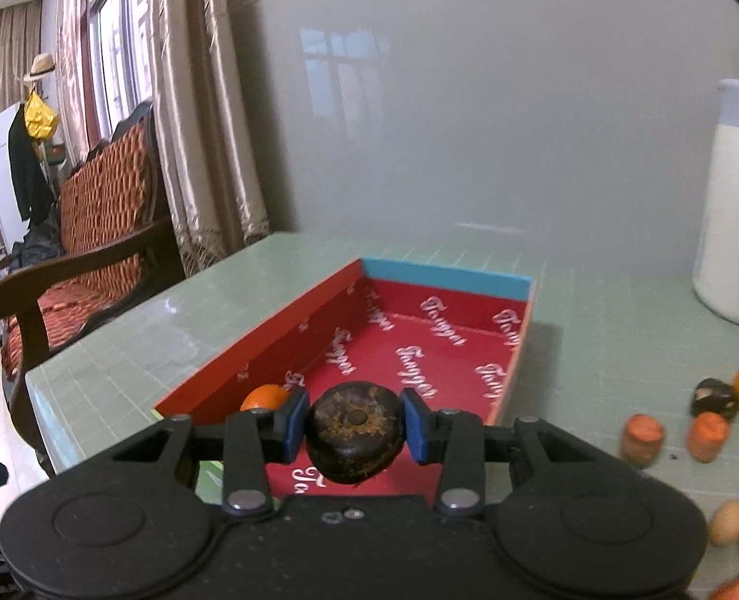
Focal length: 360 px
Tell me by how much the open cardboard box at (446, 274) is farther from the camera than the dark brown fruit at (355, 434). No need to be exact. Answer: 19 cm.
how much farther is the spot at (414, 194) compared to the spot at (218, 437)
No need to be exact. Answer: 47 cm.
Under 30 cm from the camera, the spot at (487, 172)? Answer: No.
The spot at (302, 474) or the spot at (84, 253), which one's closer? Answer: The spot at (302, 474).
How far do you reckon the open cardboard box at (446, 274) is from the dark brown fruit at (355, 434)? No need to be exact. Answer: 21 cm.
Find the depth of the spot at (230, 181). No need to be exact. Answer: 68 cm.
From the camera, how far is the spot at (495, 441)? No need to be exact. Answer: 9 cm.
